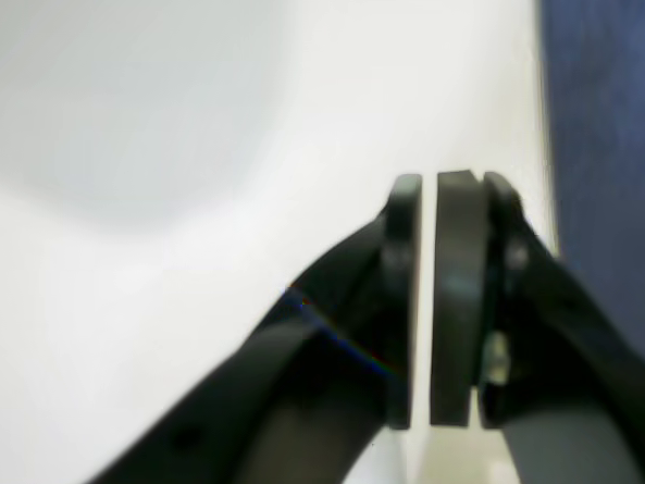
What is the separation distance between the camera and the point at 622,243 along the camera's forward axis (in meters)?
0.162

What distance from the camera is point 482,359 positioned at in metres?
0.097

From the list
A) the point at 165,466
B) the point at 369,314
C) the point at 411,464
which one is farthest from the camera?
the point at 411,464

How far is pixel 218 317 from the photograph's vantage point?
0.171m

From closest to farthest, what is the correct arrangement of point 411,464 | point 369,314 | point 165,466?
point 165,466 < point 369,314 < point 411,464

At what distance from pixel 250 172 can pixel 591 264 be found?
0.104m

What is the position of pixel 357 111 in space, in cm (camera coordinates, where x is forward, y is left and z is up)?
(18.8, -1.2, 4.1)

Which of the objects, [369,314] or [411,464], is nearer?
[369,314]

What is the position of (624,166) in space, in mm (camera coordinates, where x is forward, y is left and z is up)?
(169, -93, 24)

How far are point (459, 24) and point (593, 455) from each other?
163 mm

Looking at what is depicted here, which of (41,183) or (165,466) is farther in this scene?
(41,183)

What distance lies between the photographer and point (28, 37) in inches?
8.11

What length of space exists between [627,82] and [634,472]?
159 millimetres

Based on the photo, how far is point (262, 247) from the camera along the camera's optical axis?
176 mm

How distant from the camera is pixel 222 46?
200 mm

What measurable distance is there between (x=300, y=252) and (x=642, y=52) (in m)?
0.130

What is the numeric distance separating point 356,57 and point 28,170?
101 mm

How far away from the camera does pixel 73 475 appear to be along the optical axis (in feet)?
0.528

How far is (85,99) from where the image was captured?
197mm

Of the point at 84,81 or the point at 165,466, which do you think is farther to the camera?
the point at 84,81

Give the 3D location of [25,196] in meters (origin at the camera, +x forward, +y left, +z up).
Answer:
(0.188, 0.081, 0.013)

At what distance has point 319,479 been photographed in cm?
8.6
